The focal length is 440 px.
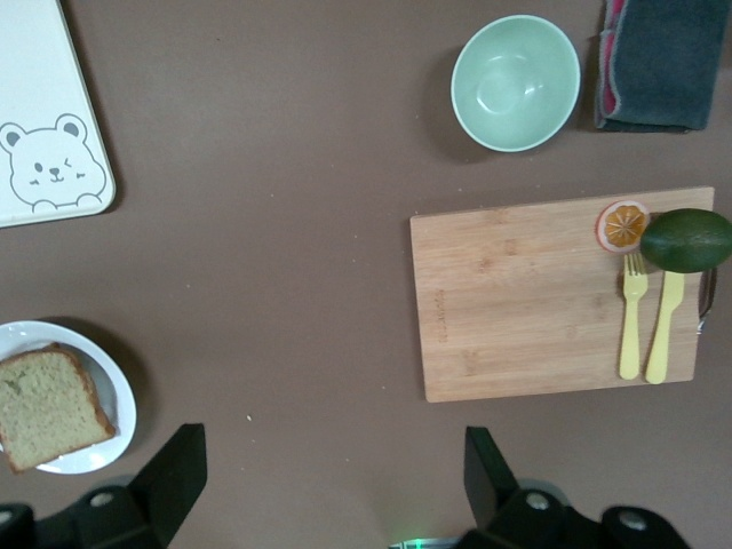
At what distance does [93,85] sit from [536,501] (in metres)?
0.575

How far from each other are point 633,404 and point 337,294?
1.333 feet

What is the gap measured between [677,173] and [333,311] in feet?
1.377

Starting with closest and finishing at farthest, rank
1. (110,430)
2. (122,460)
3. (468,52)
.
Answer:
(468,52)
(110,430)
(122,460)

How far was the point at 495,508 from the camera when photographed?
113 millimetres

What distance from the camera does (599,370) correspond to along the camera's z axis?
0.540 metres

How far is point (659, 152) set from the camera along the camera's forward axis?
1.564ft

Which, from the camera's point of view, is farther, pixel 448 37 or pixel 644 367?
pixel 644 367

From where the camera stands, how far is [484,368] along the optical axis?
21.51 inches

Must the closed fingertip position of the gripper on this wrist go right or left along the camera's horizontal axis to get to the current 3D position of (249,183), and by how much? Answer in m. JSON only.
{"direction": "left", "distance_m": 0.126}

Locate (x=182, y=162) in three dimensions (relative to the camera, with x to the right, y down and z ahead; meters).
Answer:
(-0.213, -0.130, 0.503)

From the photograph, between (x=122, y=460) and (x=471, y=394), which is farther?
(x=122, y=460)

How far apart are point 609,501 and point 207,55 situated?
2.506 feet

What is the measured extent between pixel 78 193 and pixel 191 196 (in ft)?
0.441

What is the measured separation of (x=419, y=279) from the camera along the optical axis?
20.32 inches

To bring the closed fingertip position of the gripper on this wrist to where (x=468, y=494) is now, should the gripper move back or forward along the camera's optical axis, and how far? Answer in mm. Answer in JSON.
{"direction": "back", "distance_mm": 22}

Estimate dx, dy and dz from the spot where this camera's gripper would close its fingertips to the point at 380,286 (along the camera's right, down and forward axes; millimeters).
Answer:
(24, -48, 372)

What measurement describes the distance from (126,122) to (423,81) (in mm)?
333

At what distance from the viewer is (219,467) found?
24.64 inches

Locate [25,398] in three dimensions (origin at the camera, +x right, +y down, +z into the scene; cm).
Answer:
(-42.1, 15.0, 53.7)

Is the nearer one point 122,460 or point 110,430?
point 110,430

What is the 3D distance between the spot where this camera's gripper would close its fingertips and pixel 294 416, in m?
0.459

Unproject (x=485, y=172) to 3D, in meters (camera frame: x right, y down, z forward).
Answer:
(0.129, -0.116, 0.491)

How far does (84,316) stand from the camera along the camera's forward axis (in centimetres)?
56.6

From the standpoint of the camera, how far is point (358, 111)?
0.479 metres

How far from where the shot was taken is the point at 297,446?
60.9cm

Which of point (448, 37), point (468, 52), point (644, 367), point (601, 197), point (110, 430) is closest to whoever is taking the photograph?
point (468, 52)
